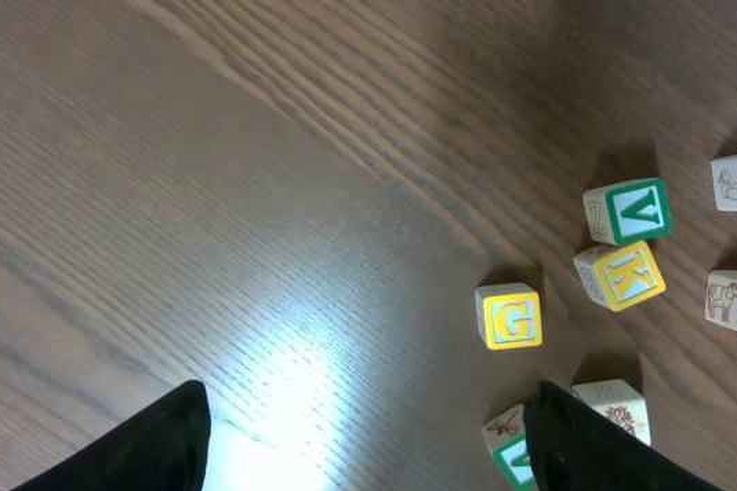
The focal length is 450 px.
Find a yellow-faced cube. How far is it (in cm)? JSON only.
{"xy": [508, 305], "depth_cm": 24.4}
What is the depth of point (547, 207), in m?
0.266
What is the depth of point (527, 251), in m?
0.269
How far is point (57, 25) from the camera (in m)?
0.279
